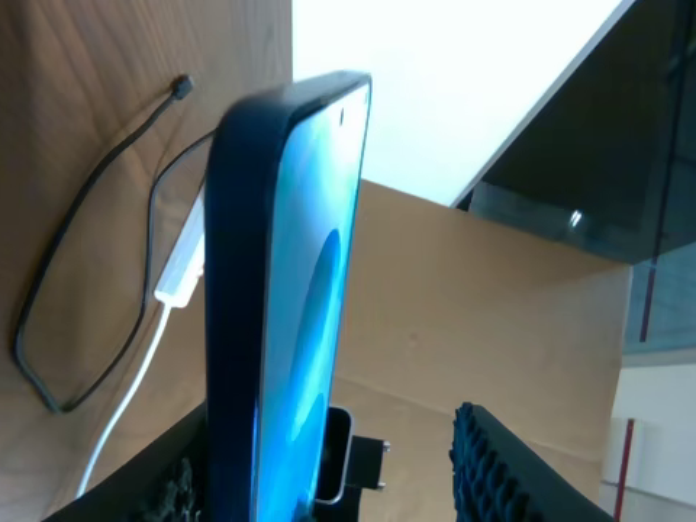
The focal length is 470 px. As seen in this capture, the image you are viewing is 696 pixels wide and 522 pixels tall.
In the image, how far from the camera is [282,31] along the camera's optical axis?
627mm

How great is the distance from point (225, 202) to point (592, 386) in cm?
104.1

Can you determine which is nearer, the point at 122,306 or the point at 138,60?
the point at 138,60

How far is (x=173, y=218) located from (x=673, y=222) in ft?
8.07

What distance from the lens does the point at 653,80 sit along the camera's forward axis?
5.630ft

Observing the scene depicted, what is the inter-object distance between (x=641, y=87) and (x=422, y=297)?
1.41 metres

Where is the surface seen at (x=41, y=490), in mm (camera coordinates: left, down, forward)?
(263, 197, 399)

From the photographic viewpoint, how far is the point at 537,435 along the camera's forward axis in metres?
0.90

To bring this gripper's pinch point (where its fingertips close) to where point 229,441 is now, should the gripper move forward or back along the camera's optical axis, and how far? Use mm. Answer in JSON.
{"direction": "back", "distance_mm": 33}

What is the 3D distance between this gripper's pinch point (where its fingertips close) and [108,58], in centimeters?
28.4

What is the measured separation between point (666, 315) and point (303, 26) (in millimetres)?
2934

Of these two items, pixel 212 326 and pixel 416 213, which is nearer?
pixel 212 326

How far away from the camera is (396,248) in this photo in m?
0.98

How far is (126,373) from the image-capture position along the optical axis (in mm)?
501

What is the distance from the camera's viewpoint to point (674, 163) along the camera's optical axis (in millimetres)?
1971

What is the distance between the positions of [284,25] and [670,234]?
234.8 centimetres

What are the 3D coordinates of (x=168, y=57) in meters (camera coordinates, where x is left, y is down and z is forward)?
(0.136, -0.155, 0.355)

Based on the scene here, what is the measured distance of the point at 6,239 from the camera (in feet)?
0.83

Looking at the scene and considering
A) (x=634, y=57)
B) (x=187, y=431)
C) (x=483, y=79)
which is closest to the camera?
(x=187, y=431)

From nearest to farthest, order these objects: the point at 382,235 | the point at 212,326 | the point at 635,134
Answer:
the point at 212,326 < the point at 382,235 < the point at 635,134

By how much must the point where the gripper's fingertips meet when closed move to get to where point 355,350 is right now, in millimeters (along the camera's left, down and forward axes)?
(-16, 140, 823)

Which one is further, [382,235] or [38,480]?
[382,235]

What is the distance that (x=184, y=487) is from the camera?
0.239 ft

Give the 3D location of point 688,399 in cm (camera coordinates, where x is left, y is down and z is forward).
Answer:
(-178.9, 72.9, 245.9)

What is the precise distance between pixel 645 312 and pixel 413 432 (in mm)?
2682

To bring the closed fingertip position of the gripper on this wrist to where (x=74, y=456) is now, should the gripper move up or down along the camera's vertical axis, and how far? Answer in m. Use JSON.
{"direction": "down", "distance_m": 0.151}

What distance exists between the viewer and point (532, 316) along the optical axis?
961mm
